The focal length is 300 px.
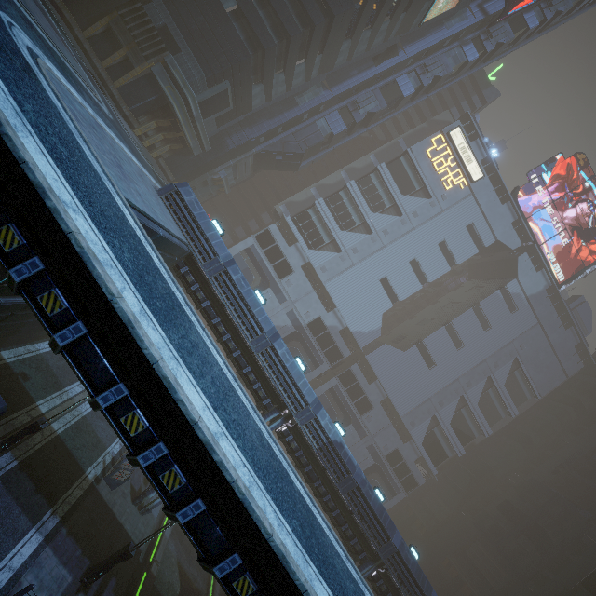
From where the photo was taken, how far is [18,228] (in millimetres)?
5328

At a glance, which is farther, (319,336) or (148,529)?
(319,336)

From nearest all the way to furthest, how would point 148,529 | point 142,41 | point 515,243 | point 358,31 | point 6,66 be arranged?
1. point 6,66
2. point 148,529
3. point 142,41
4. point 358,31
5. point 515,243

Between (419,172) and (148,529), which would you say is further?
(419,172)

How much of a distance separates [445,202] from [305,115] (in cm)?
2715

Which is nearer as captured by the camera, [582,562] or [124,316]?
[124,316]

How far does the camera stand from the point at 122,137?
60.7 ft

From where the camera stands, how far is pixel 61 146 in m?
6.72

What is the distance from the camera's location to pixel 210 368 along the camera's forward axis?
784 cm

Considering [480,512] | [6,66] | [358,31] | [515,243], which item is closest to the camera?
[6,66]

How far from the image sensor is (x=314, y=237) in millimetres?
47500

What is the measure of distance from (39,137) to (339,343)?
44.7 metres

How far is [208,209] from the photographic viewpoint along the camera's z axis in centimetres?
5831

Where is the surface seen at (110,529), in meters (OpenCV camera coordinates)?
(-10.85, 13.38, 17.23)

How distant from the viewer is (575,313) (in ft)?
189

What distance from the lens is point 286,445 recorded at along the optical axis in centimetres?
2156

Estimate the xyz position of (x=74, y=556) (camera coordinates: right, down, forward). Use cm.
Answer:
(-1094, 1263, 1456)

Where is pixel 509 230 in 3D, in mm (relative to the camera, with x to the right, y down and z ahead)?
(36880, -11753, 51875)

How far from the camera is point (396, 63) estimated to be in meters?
40.1

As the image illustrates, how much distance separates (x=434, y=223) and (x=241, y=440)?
5167cm

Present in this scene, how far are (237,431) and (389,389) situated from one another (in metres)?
46.8

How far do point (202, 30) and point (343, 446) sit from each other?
38.4 meters

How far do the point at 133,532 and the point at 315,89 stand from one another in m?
47.9
